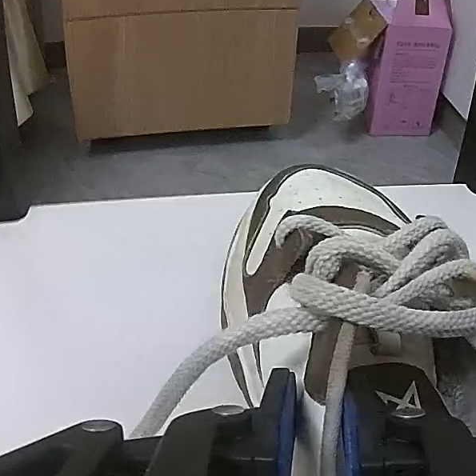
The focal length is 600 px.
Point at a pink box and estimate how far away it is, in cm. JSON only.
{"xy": [412, 53], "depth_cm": 108.9}
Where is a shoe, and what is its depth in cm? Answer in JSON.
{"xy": [323, 251], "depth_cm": 17.6}
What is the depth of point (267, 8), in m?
0.951
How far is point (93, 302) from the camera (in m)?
0.289
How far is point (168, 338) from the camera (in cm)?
27.6
